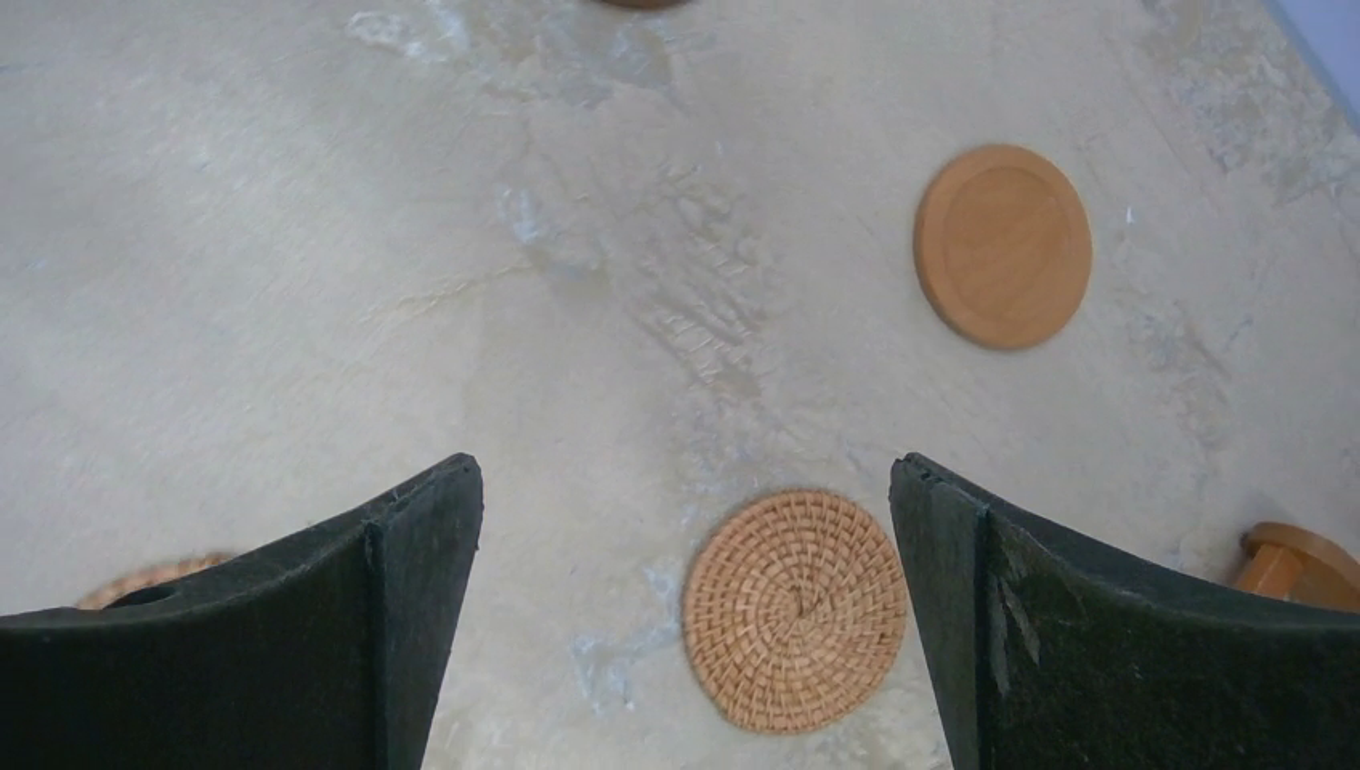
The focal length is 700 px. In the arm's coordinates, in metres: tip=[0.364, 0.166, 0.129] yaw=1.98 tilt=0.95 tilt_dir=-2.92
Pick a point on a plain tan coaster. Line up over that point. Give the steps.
Plain tan coaster: pixel (1003, 244)
Going straight down, the gripper lands at: (609, 446)
Offset right in the picture: about 0.174 m
Offset up in the picture: about 0.087 m
Picture right, in the arm's axes = (cos(yaw), sin(yaw)) = (cos(1.98), sin(1.98)) = (-0.398, 0.917)
Picture up, in the arm's axes = (-sin(yaw), cos(yaw)) = (-0.917, -0.398)
Move = offset right * picture right + offset up * picture up = 0.174 * (-0.398, 0.917) + 0.087 * (-0.917, -0.398) = (-0.149, 0.125) m
Goal = tip + move = (0.364, 0.166) + (-0.149, 0.125) = (0.215, 0.291) m
Length of the move = sqrt((-0.149)^2 + 0.125^2) = 0.194 m
Lined up to begin with (within 0.02 m)? 0.194 >= 0.02, so no
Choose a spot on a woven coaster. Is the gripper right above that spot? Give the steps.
Woven coaster: pixel (794, 610)
Going straight down, the gripper lands at: (609, 446)
Offset right in the picture: about 0.075 m
Offset up in the picture: about -0.068 m
Picture right, in the arm's axes = (cos(yaw), sin(yaw)) = (cos(1.98), sin(1.98)) = (-0.398, 0.917)
Picture up, in the arm's axes = (-sin(yaw), cos(yaw)) = (-0.917, -0.398)
Move = offset right * picture right + offset up * picture up = 0.075 * (-0.398, 0.917) + (-0.068) * (-0.917, -0.398) = (0.033, 0.096) m
Goal = tip + move = (0.364, 0.166) + (0.033, 0.096) = (0.397, 0.262) m
Length of the move = sqrt(0.033^2 + 0.096^2) = 0.102 m
Lined up (within 0.02 m)? 0.102 >= 0.02, so no
